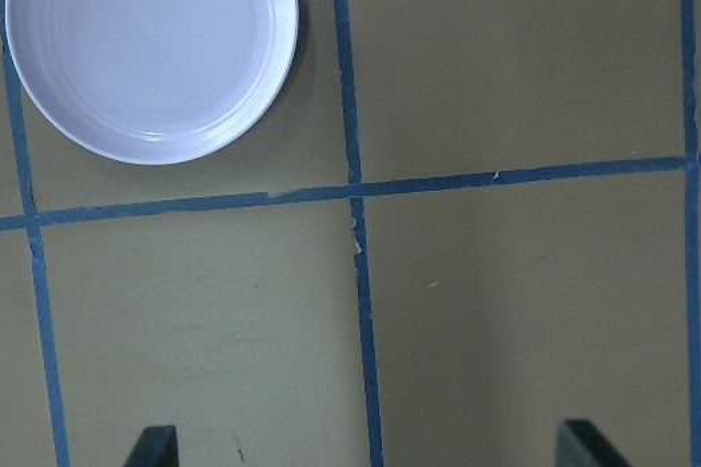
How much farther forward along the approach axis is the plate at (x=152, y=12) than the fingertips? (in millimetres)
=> 302 millimetres
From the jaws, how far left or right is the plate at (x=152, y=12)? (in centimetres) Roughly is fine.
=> left by 13 centimetres
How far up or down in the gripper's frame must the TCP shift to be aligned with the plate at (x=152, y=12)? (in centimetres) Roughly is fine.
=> up by 17 centimetres
